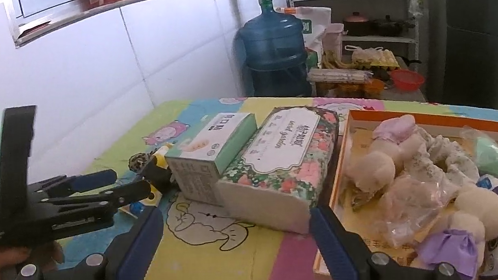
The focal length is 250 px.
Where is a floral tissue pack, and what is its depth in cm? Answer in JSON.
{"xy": [279, 166], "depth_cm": 20.8}
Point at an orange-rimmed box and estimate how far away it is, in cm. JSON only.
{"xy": [442, 119], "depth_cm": 24.3}
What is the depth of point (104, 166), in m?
0.394
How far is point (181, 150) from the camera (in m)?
0.252
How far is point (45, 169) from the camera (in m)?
0.345
